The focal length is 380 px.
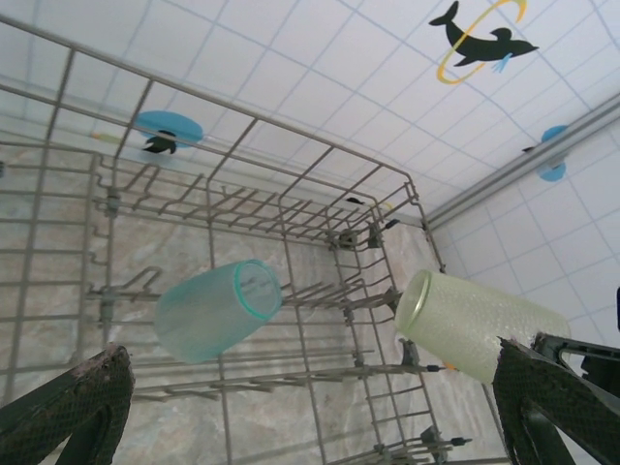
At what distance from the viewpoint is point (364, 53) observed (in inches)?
18.22

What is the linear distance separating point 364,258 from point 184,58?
419 millimetres

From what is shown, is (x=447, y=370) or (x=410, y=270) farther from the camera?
(x=410, y=270)

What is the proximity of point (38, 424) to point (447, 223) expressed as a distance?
0.90m

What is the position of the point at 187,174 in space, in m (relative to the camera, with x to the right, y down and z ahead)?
(-0.168, -0.082, 0.525)

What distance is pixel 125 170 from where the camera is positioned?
0.45 m

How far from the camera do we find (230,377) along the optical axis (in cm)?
41.7

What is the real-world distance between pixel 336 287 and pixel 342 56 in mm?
325

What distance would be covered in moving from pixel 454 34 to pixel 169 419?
539mm

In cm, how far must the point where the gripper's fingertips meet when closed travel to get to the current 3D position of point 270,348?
39.0

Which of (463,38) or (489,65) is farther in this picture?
(489,65)

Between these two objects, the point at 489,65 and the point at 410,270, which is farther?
the point at 410,270

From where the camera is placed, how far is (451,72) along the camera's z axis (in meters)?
0.52

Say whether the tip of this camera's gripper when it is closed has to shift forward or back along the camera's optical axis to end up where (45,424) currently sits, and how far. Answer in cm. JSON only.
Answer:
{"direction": "back", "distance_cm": 3.1}

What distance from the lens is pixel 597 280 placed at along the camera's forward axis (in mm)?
654

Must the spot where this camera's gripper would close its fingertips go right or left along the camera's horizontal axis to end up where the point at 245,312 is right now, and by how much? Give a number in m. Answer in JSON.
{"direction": "left", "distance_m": 0.051}

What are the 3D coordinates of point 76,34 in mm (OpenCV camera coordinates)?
(-229, -196, 368)

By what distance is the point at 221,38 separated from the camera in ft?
1.33

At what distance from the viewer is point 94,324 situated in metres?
0.36

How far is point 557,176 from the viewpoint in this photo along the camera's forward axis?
0.72 metres

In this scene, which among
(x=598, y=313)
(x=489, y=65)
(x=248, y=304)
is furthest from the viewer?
(x=598, y=313)

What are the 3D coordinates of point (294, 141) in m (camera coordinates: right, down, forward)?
(-0.023, -0.140, 0.576)

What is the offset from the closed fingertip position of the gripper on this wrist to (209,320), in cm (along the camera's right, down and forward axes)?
(-8.3, 3.7, 21.5)

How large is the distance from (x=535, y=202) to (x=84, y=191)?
2.528 ft

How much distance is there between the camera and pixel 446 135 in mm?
643

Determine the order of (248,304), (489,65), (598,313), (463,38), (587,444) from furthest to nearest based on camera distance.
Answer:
(598,313) > (489,65) > (463,38) > (248,304) > (587,444)

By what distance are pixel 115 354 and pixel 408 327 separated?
0.831ft
